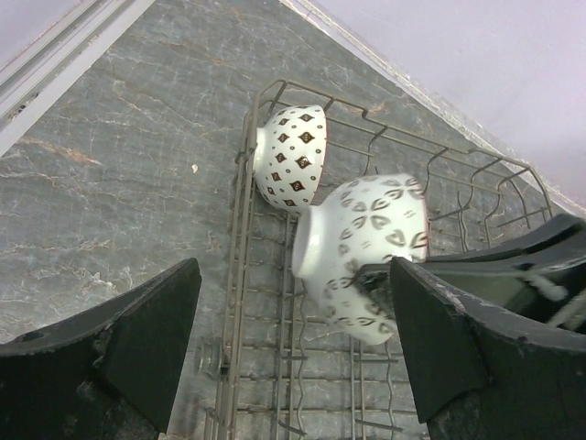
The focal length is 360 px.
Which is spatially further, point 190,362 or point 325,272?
point 190,362

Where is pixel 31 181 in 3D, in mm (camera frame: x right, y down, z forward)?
(-246, -35, 325)

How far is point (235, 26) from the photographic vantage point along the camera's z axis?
49.1 centimetres

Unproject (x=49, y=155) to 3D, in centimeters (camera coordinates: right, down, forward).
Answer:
(-23.8, -6.1, 33.8)

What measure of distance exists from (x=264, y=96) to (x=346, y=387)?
36.7 cm

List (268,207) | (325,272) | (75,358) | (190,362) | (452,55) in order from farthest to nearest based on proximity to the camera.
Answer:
(452,55), (268,207), (190,362), (325,272), (75,358)

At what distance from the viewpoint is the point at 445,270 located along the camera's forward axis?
0.180 metres

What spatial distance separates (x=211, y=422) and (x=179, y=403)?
0.113 ft

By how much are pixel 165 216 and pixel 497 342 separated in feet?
1.136

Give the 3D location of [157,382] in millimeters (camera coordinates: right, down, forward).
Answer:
(-41, 48, 104)

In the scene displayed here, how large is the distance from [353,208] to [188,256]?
0.217 m

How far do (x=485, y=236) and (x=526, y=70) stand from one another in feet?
0.831

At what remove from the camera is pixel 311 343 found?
15.26 inches

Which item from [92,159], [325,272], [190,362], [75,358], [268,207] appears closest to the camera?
[75,358]

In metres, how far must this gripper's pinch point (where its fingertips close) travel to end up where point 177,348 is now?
0.054

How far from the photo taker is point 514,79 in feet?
1.750

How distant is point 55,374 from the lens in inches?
2.40

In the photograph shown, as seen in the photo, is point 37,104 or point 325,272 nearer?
point 325,272

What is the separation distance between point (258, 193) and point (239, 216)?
0.124 ft

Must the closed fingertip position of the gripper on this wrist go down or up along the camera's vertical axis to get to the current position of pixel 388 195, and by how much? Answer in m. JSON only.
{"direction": "up", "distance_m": 0.033}

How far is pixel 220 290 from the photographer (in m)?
0.366

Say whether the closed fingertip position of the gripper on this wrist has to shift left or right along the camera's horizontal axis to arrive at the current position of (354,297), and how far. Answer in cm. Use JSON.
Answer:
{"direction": "right", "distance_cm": 3.4}

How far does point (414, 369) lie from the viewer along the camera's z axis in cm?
11.8

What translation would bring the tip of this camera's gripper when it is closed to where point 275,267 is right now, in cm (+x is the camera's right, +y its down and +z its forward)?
(-2.4, 3.4, 25.0)

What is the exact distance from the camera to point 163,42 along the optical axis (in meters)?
0.433

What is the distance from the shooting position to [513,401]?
64 mm

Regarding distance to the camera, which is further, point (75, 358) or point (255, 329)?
point (255, 329)
